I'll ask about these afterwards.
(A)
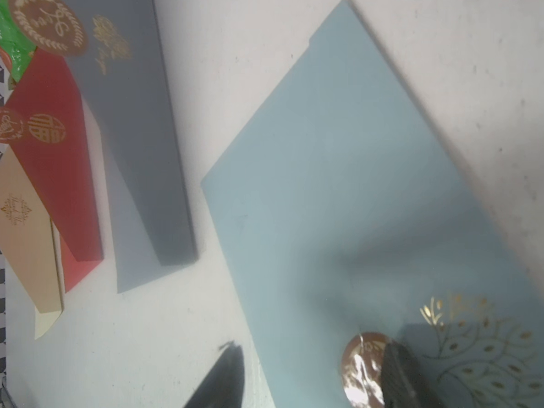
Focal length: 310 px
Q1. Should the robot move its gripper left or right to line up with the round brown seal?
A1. left

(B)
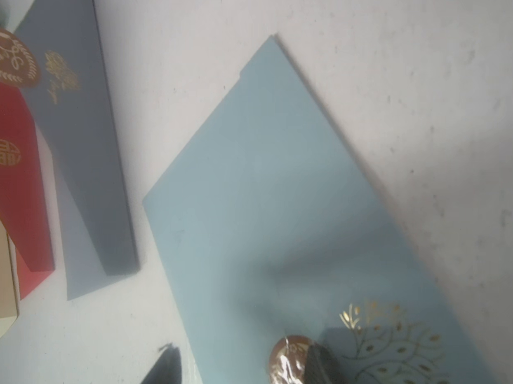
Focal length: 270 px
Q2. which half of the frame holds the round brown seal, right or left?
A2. left

